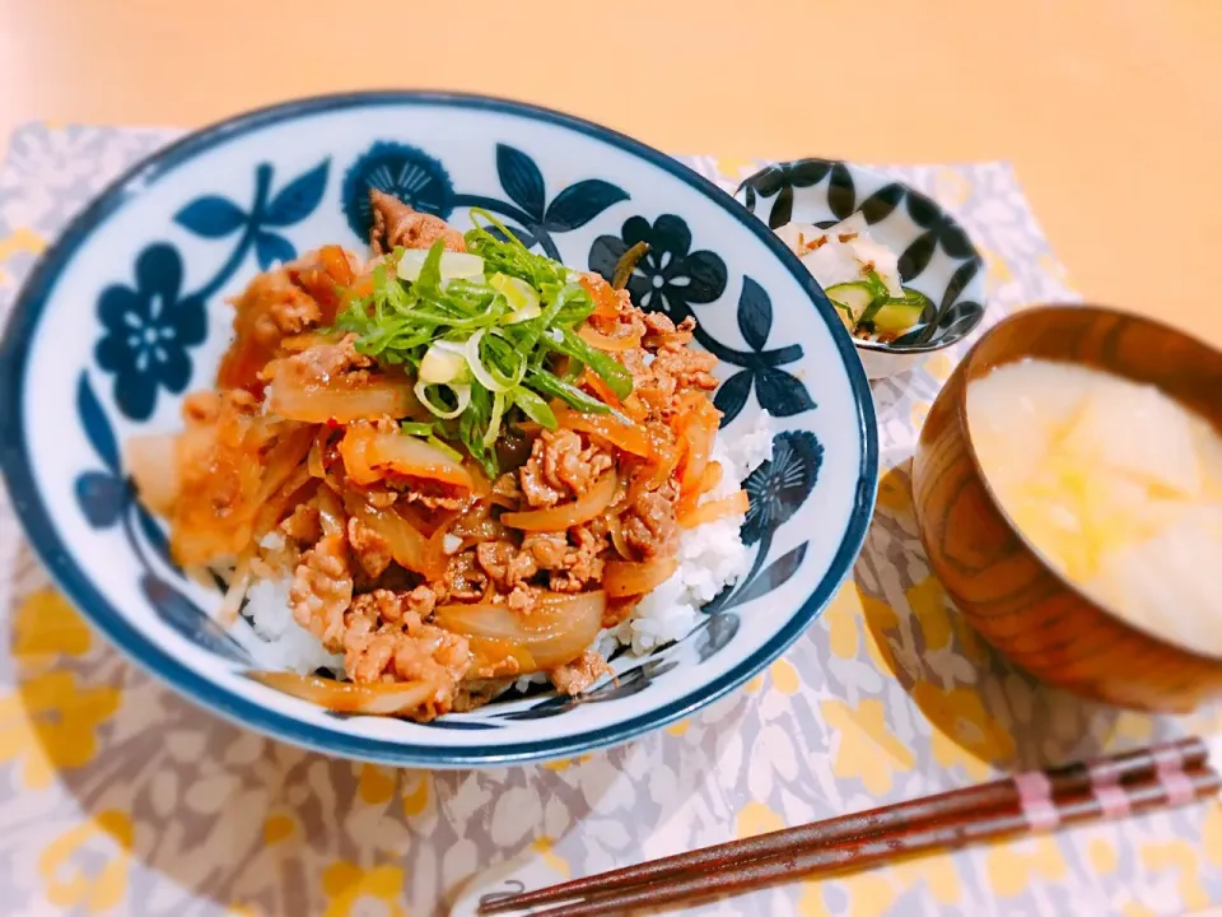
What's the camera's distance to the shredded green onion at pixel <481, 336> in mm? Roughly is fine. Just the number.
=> 263
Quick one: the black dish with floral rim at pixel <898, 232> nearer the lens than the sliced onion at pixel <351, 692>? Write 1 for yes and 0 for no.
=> 0
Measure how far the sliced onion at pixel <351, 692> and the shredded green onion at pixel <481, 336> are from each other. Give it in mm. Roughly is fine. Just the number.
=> 86
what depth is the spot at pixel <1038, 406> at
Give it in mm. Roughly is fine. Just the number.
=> 323
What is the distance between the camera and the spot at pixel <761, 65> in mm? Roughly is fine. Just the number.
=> 494
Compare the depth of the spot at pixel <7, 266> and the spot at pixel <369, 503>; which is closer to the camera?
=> spot at pixel <369, 503>
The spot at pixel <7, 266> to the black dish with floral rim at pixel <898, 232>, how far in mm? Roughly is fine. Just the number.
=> 279
